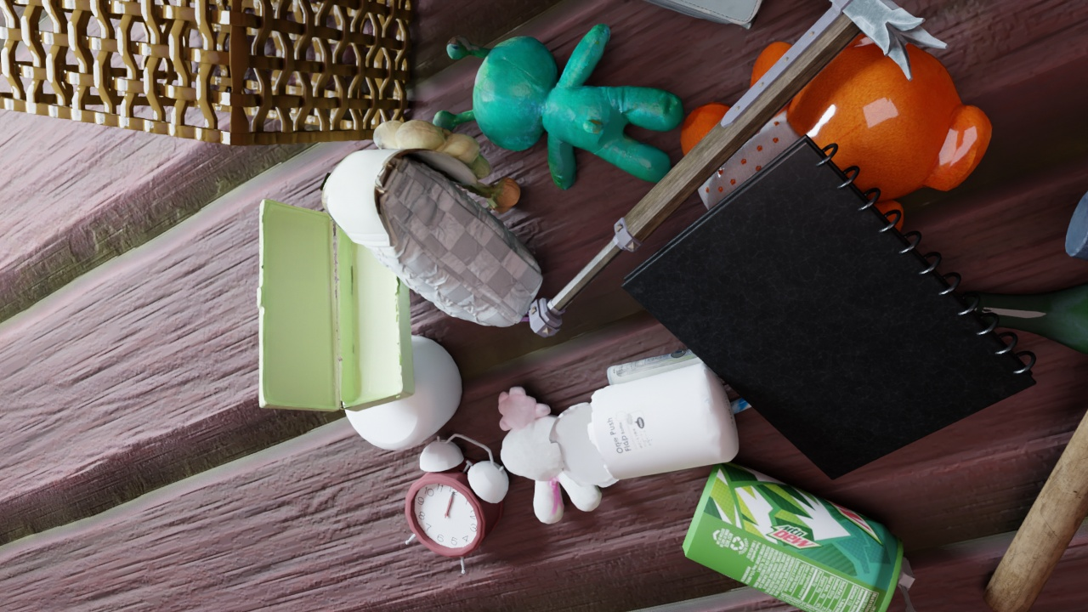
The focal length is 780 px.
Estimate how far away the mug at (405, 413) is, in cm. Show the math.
Edges: (450, 354), (369, 443)
Actual size ≈ 10.8 cm
Apparent size = √((450 - 369)² + (443 - 354)²) = 120 px
Depth = focal length × actual size / apparent size = 780 × 10.8 / 120 = 70.2 cm
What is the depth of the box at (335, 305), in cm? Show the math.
Edges: (324, 211), (324, 411)
Actual size ≈ 16.9 cm
Apparent size = 411 - 211 = 200 px
Depth = focal length × actual size / apparent size = 780 × 16.9 / 200 = 65.9 cm
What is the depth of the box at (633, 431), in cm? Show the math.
Edges: (561, 450), (731, 407)
Actual size ≈ 13.9 cm
Apparent size = √((731 - 561)² + (450 - 407)²) = 175 px
Depth = focal length × actual size / apparent size = 780 × 13.9 / 175 = 62.0 cm
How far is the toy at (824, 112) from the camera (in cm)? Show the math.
Edges: (706, 207), (960, 98)
Actual size ≈ 18.7 cm
Apparent size = √((960 - 706)² + (207 - 98)²) = 276 px
Depth = focal length × actual size / apparent size = 780 × 18.7 / 276 = 52.8 cm
